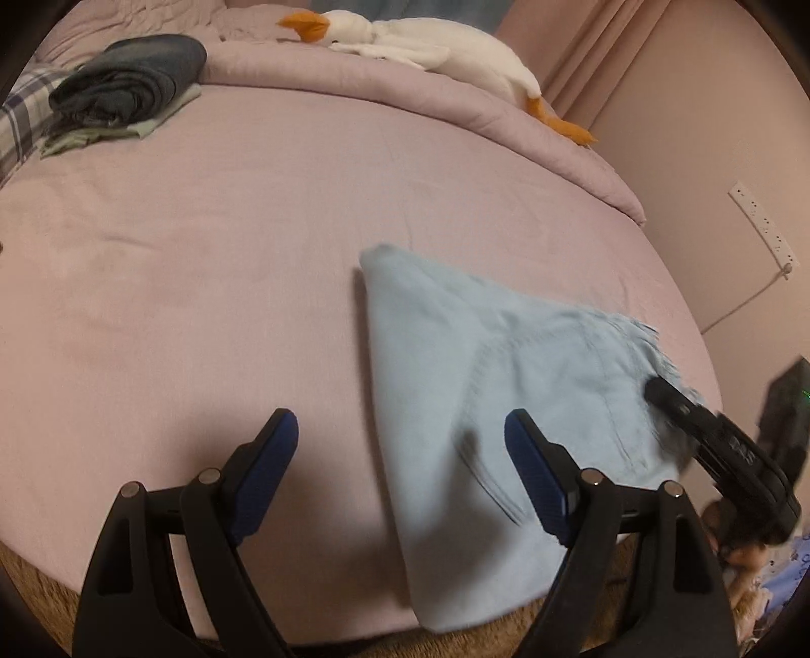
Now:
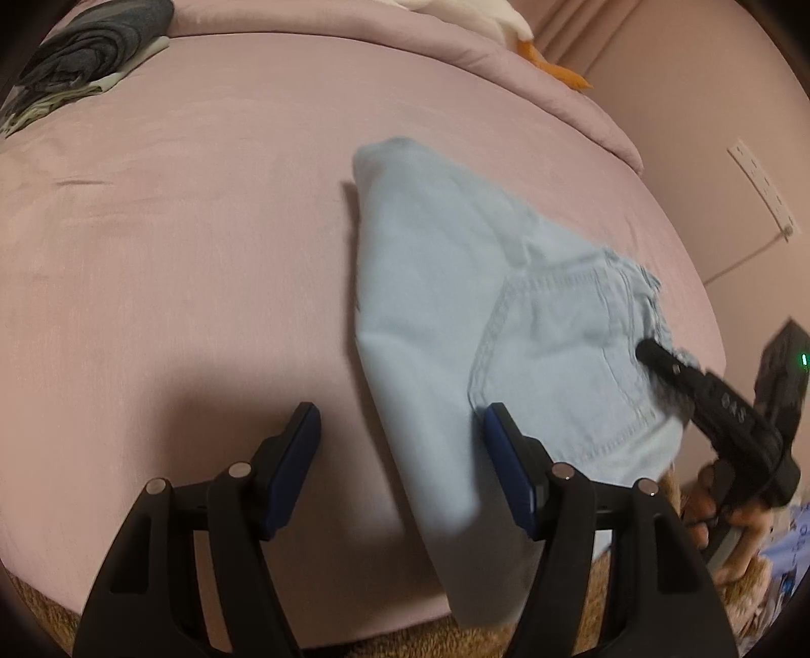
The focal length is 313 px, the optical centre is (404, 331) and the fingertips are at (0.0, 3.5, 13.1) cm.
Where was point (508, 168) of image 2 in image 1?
[507, 246]
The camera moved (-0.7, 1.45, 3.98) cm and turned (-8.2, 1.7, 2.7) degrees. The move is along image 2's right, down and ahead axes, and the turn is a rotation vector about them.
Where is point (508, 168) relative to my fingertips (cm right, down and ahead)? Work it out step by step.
Match in image 1: (507, 246)
Lens distortion: too large to triangulate
Estimated depth ≈ 26.1 cm
Right of the camera ≈ 10.0 cm
Down from the camera ≈ -15.8 cm
From the fingertips = (right, down, depth) - fingertips = (10.0, -15.8, 26.1) - (0.0, 3.5, 13.1) = (10.0, -19.3, 13.0) cm
Between the fingers? no
